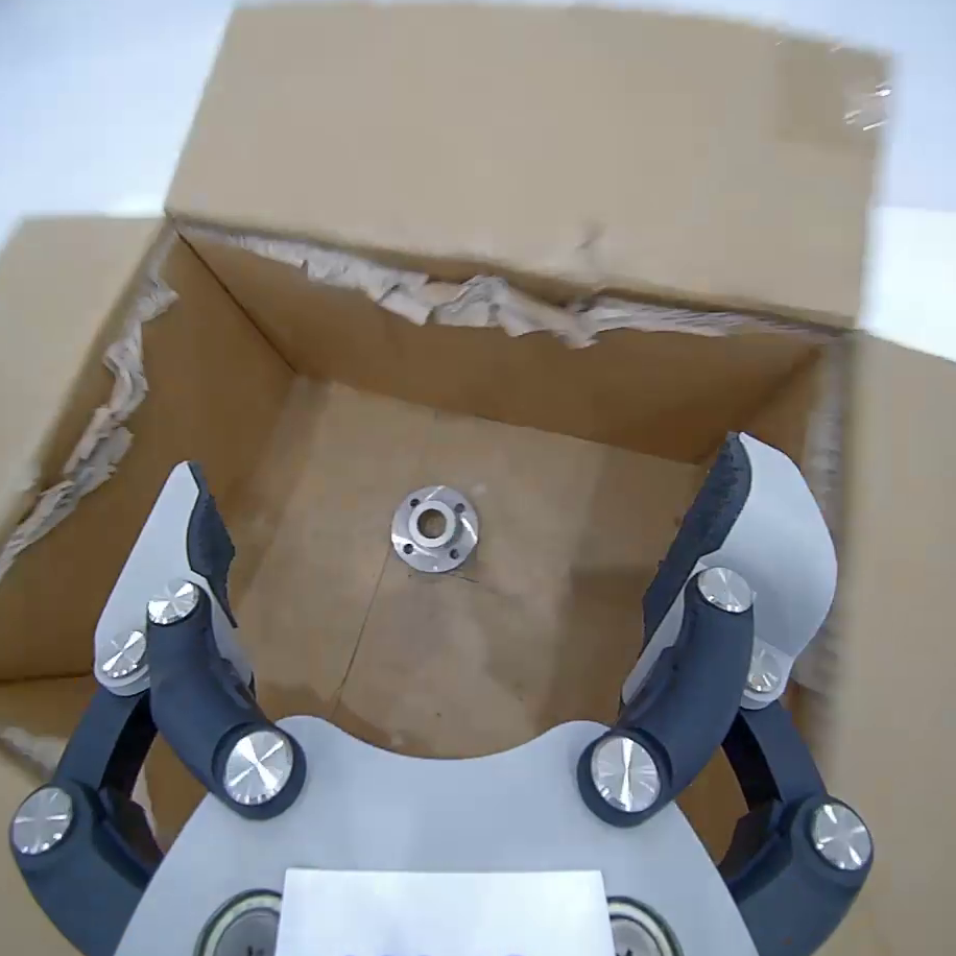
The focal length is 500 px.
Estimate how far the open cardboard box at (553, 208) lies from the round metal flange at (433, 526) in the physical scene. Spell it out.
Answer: Two hundred three millimetres
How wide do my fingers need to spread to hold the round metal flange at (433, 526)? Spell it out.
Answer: Fifty-six millimetres
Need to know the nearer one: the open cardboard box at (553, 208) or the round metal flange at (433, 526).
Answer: The open cardboard box
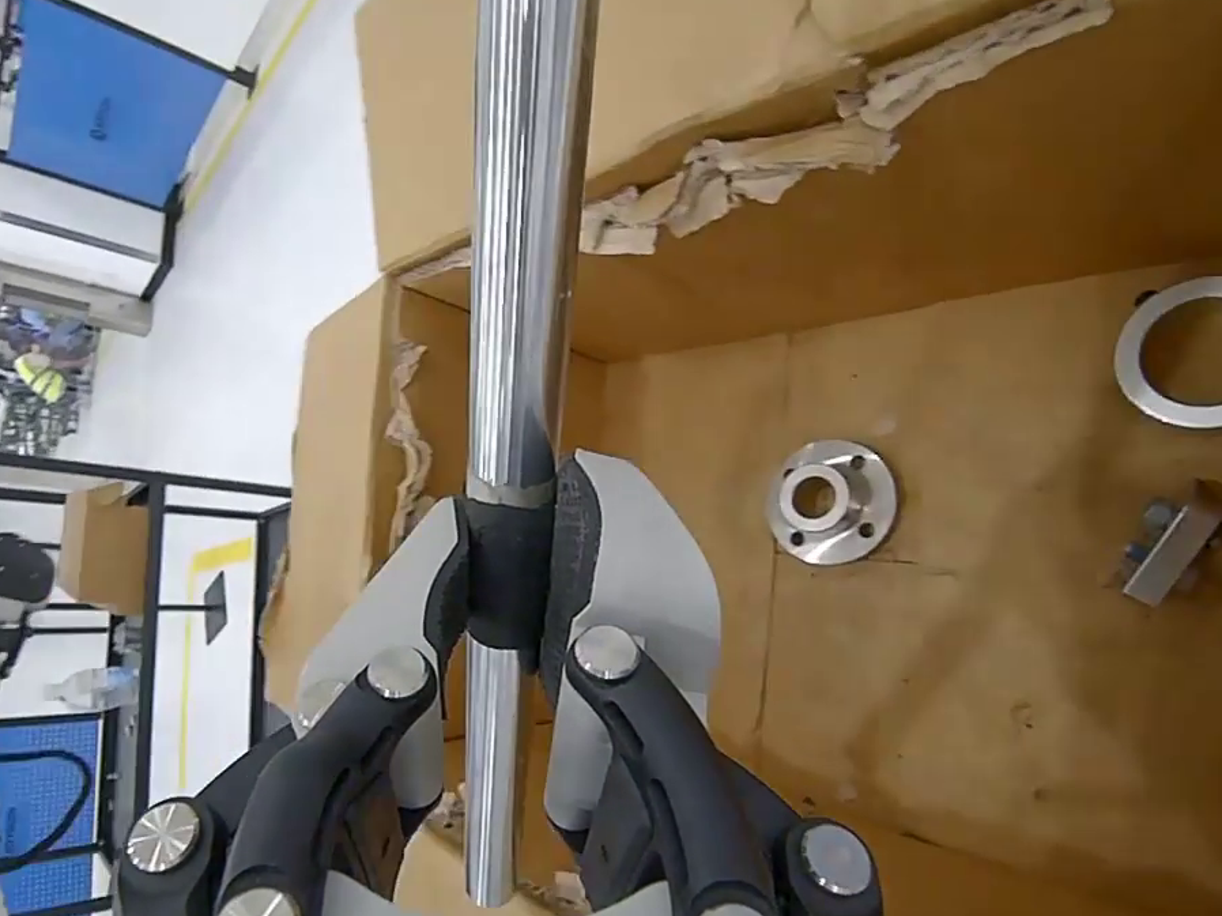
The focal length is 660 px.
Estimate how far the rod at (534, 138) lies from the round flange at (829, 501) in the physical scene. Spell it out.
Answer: Two hundred fifty-five millimetres
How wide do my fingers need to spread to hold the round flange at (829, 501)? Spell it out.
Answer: Fifty-three millimetres
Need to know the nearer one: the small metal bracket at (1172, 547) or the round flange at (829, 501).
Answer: The small metal bracket
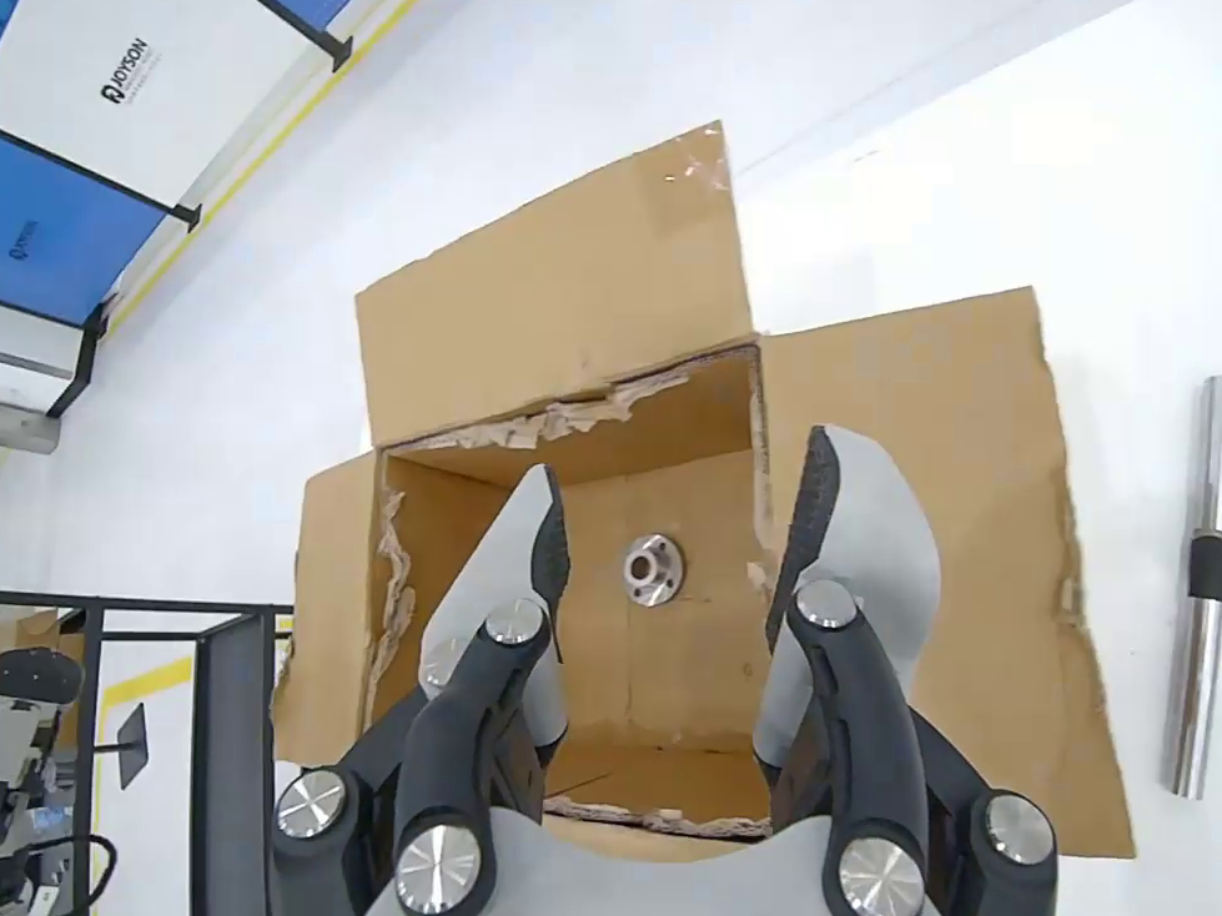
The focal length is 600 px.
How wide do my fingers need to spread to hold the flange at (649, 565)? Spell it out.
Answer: Fifty millimetres
